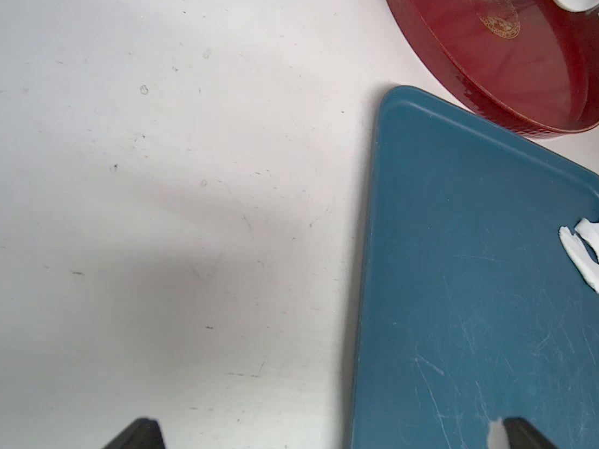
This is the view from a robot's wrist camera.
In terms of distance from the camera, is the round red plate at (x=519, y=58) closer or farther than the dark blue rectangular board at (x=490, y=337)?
Farther.
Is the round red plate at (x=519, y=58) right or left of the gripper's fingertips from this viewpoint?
Right.
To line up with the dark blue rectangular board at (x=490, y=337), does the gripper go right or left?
Right.
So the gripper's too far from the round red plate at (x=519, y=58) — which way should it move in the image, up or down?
Up.
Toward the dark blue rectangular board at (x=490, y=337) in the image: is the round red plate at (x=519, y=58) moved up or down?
Down.
